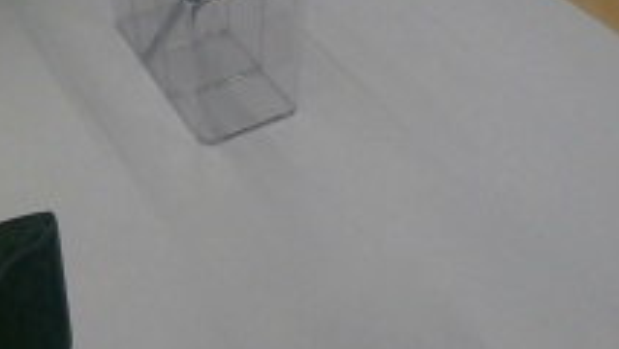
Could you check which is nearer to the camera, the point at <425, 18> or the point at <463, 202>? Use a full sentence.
Between the point at <425, 18> and the point at <463, 202>, the lens is nearest to the point at <463, 202>.
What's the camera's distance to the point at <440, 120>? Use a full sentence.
Along the camera's viewing axis, the point at <440, 120> is 362 millimetres out.
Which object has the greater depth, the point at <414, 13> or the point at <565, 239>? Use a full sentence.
Of the point at <414, 13> and the point at <565, 239>, the one with the larger depth is the point at <414, 13>.
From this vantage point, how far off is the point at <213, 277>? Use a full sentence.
The distance between the lens and the point at <213, 277> is 281 millimetres.
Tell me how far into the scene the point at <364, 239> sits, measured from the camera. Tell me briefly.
The point at <364, 239> sits 302 millimetres from the camera.
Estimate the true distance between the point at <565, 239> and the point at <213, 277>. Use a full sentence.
Measured point to point, the point at <565, 239> and the point at <213, 277> are 173 millimetres apart.
